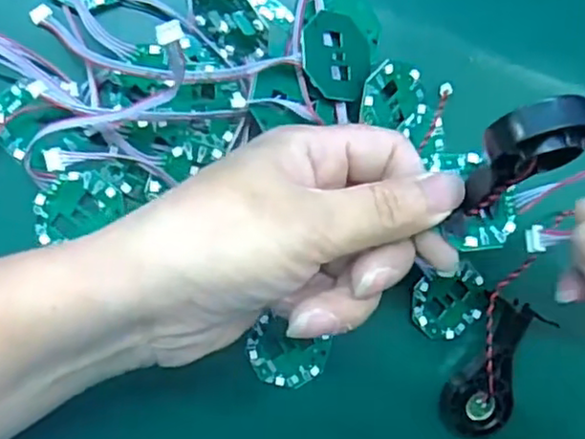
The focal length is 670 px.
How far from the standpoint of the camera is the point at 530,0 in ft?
0.958

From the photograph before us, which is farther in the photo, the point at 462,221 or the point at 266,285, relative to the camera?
the point at 462,221

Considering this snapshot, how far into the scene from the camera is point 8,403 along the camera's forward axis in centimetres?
20.2

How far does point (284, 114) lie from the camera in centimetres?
25.5

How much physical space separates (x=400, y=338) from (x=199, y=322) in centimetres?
11.6

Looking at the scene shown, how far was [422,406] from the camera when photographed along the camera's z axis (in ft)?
0.957

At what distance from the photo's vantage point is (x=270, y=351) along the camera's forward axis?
27.9cm

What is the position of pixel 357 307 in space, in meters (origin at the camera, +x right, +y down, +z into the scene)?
(0.021, 0.028, 0.216)

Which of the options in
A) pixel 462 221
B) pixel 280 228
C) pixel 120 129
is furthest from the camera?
pixel 120 129

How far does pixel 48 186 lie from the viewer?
258mm

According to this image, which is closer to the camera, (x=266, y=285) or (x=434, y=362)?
(x=266, y=285)

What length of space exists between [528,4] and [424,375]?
6.65 inches

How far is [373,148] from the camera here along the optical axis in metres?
0.225

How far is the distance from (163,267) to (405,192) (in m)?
0.078

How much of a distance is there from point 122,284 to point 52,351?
0.096ft

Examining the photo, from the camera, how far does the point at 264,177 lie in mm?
198

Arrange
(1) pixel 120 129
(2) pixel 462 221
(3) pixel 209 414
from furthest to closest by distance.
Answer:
(3) pixel 209 414 → (1) pixel 120 129 → (2) pixel 462 221

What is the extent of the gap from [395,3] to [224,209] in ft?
0.453

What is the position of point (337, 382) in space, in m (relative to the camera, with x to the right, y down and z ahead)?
(0.019, 0.069, 0.283)

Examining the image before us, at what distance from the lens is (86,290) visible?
188 millimetres

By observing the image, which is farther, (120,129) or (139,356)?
(120,129)

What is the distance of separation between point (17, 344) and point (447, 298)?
17.7 cm

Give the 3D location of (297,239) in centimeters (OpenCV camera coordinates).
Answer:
(0.2, 0.6, 19.2)
